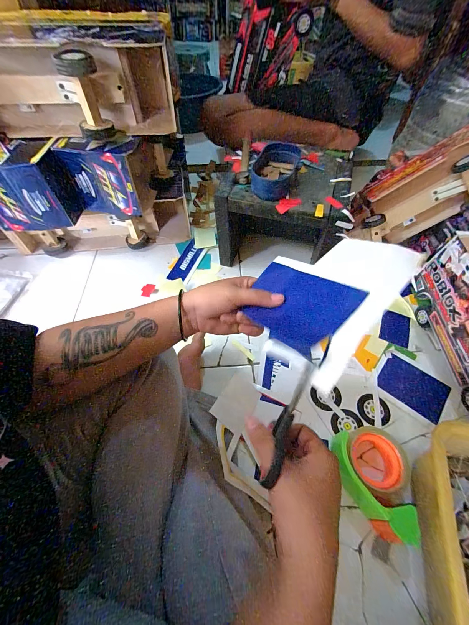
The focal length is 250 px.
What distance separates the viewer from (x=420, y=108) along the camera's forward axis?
79.1 cm

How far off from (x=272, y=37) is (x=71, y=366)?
1026 mm

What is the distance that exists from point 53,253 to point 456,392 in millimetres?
990

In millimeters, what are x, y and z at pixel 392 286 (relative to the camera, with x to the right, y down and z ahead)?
(141, -23, 226)

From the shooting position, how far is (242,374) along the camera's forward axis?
52.6 centimetres

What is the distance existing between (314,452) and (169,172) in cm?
69.2

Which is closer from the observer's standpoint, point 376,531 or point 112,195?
point 376,531

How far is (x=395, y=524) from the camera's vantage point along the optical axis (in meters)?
0.337

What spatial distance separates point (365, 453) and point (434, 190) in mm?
589

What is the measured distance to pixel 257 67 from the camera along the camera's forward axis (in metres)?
0.803

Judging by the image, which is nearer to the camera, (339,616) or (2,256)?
(339,616)

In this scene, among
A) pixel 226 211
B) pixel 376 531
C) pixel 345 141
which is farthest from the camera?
pixel 345 141

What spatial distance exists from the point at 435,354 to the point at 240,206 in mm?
518

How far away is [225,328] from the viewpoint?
0.305m

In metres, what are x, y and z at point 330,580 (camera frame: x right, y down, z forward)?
(0.066, 0.184, 0.174)

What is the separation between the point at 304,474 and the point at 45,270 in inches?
30.68

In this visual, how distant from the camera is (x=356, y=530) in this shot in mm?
377

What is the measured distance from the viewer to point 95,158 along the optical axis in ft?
1.626

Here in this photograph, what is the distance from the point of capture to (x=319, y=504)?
194mm

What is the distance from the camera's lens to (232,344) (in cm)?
56.1

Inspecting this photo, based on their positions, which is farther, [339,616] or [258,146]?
[258,146]

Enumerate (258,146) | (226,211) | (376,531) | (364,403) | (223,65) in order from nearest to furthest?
(376,531) → (364,403) → (226,211) → (258,146) → (223,65)

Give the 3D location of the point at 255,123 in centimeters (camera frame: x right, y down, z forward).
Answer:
(6.5, -60.1, 80.9)
